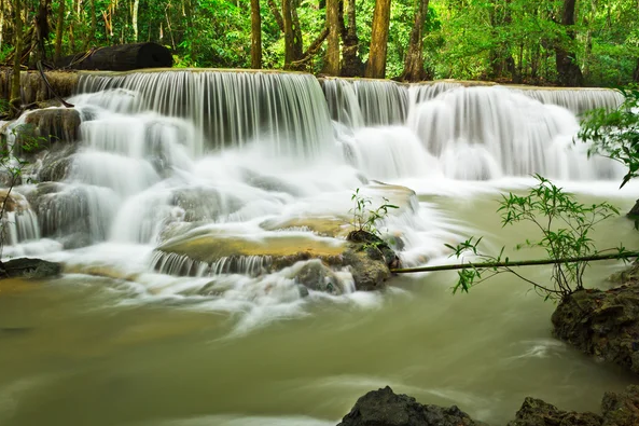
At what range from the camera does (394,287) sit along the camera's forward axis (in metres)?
4.86

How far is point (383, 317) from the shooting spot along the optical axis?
4243 millimetres

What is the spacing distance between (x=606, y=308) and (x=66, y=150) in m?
7.48

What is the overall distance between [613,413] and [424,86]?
437 inches

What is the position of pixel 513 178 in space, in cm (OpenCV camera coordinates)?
(473, -84, 1169)

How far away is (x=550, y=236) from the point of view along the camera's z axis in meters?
3.12

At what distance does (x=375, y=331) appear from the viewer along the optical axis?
398 cm

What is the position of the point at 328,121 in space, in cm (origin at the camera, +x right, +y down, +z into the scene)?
(19, -203, 1061)

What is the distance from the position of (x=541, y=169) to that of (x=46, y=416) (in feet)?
38.3

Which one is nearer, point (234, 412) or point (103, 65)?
point (234, 412)

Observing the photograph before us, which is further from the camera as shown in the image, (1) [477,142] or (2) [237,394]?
(1) [477,142]

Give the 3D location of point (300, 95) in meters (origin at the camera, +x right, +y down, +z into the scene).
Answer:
(-0.41, -2.48, 10.12)

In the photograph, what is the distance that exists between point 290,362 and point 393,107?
9.63 m

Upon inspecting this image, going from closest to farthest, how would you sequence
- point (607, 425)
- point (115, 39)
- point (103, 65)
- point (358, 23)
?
1. point (607, 425)
2. point (103, 65)
3. point (115, 39)
4. point (358, 23)

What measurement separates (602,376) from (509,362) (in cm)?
58

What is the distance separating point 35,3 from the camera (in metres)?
13.7

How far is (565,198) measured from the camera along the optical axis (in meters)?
3.19

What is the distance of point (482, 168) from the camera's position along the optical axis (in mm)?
11635

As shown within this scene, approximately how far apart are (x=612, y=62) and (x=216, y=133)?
604 inches

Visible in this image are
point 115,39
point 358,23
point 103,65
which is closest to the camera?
point 103,65

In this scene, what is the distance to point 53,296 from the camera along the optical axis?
15.3ft

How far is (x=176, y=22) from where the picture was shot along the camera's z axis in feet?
52.6

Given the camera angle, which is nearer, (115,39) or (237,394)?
(237,394)
